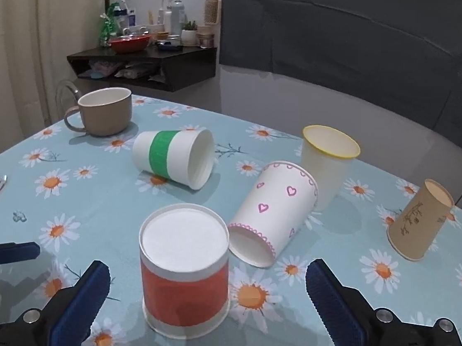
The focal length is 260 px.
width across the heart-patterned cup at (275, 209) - 58 mm
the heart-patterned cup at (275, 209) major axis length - 110 mm
